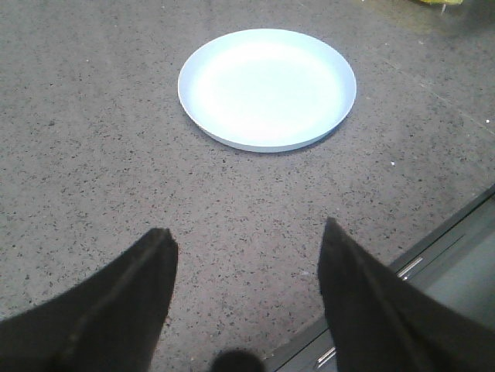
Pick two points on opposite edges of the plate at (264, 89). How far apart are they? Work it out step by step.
Real span ≈ 17.9 cm
Opposite edges: (178, 90), (356, 90)
Span in pixels = 356 - 178 = 178 px
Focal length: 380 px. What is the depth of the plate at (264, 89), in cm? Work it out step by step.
Distance from the camera = focal length × real span / span in pixels = 380 × 17.9 / 178 = 38.2 cm
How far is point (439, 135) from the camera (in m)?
0.365
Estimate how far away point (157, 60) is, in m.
0.448
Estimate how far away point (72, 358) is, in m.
0.063
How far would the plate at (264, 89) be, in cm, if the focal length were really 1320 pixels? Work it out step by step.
Distance from the camera = focal length × real span / span in pixels = 1320 × 17.9 / 178 = 132.7 cm
